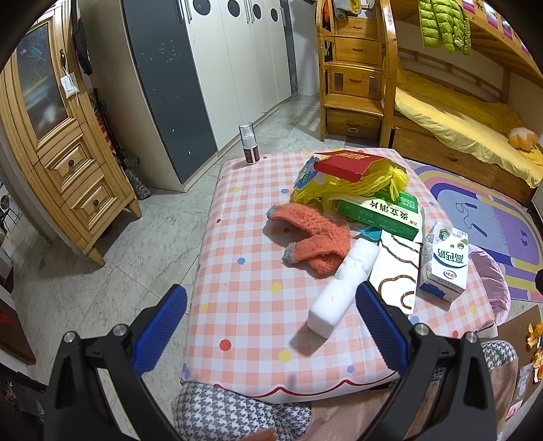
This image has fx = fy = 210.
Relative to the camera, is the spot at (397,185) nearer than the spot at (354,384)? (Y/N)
N
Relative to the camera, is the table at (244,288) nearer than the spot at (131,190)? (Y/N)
Y
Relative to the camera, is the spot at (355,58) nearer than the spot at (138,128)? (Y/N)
N
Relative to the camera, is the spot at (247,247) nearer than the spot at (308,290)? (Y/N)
N
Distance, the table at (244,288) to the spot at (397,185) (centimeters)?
27.6
